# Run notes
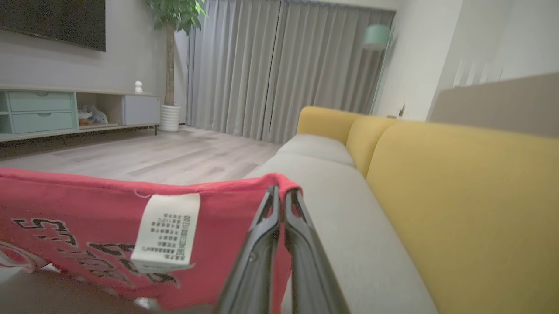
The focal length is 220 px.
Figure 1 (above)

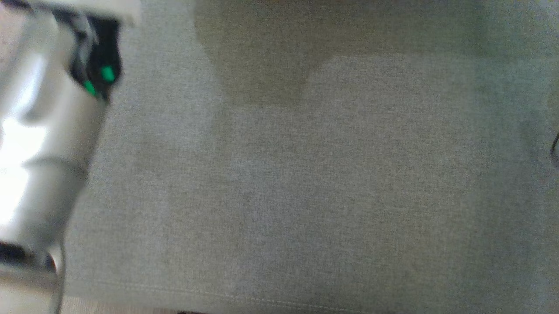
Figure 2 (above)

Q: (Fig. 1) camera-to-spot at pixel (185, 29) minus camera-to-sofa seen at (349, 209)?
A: I'd say 205 cm.
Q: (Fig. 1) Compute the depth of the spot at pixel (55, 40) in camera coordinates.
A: About 167 cm.
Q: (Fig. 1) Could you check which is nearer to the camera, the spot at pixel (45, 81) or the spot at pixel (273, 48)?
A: The spot at pixel (45, 81) sits closer.
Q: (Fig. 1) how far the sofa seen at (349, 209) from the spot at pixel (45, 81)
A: Roughly 262 cm.
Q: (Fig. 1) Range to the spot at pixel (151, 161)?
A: The camera is 182 cm from the spot at pixel (151, 161).
